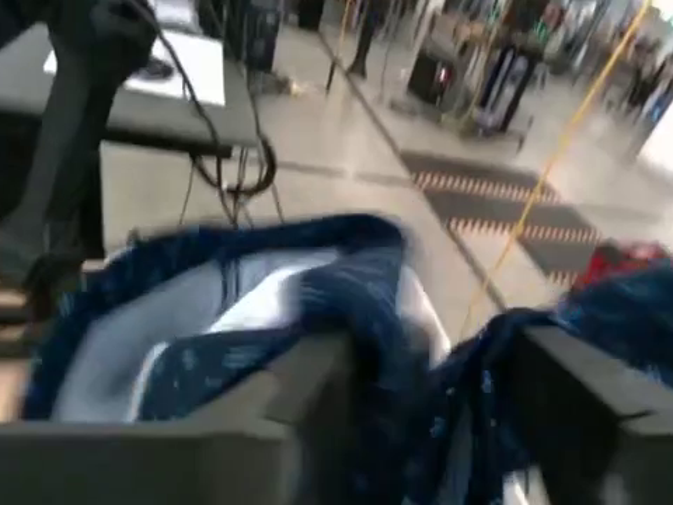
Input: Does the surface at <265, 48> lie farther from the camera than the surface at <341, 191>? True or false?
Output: true
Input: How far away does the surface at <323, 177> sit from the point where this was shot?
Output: 2.80 m
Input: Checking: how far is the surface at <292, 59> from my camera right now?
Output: 4.30 m
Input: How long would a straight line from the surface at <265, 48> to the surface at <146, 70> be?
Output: 2.82 m
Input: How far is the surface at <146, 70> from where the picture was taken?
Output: 0.93 m
